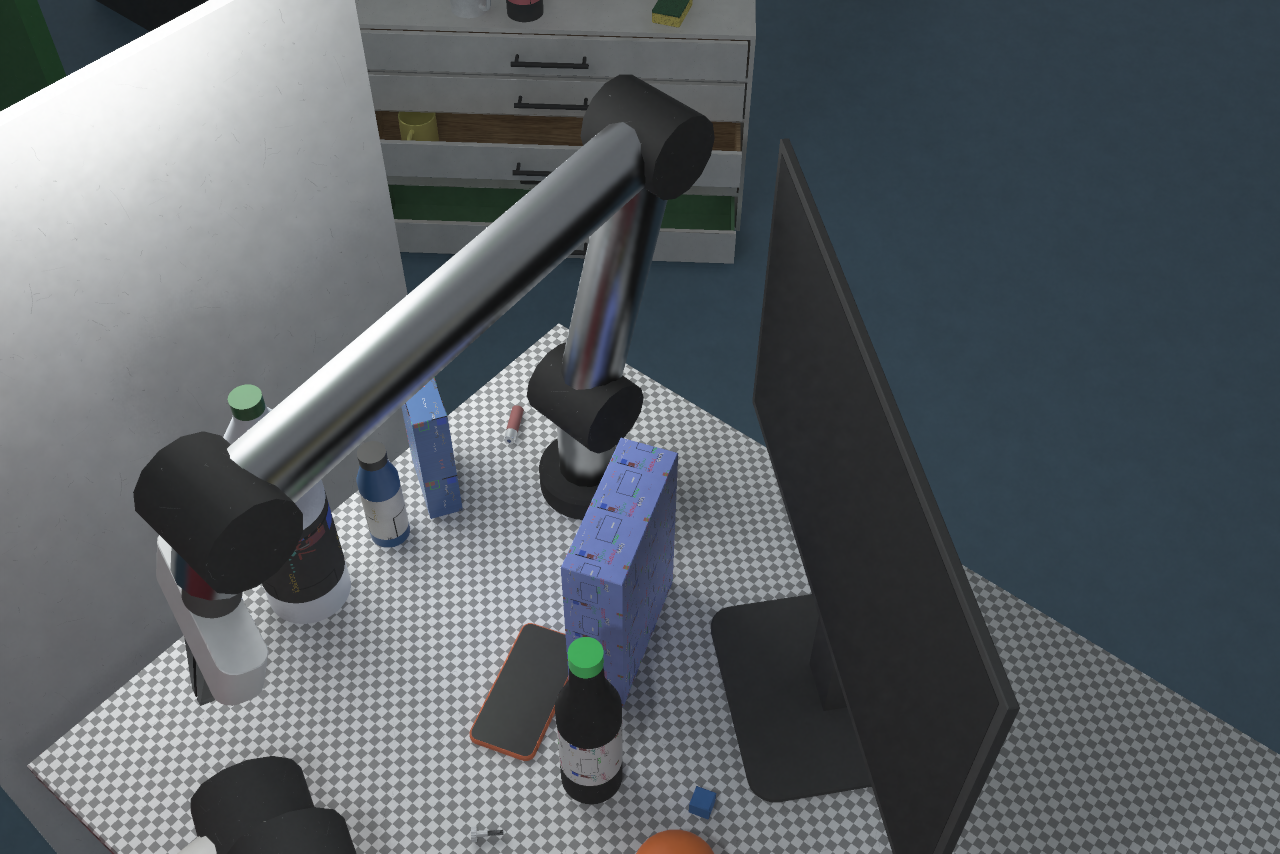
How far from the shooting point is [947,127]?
10.907 ft

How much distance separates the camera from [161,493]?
94.2cm

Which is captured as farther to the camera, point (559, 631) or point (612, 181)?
point (559, 631)

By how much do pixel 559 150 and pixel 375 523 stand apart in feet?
5.032

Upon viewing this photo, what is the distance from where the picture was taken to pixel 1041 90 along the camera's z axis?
3429 mm

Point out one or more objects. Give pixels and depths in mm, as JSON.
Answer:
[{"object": "box", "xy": [623, 559], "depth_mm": 1167}, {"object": "battery", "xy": [513, 424], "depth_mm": 1542}]

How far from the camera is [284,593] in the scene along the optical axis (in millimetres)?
1337

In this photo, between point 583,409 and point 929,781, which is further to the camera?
point 583,409

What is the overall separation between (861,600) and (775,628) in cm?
30.4

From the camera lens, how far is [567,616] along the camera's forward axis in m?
1.221

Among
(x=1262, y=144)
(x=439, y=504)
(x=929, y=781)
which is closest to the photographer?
(x=929, y=781)

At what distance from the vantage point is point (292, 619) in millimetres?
1376

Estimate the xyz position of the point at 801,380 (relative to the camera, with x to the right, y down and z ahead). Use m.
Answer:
(0.145, -0.042, 1.178)

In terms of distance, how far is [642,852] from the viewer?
3.798 feet

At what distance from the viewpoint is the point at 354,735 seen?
51.07 inches

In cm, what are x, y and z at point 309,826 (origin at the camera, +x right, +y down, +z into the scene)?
(-23.6, 28.5, 93.2)

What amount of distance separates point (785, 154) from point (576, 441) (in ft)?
1.358

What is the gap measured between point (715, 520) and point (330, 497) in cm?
78.3
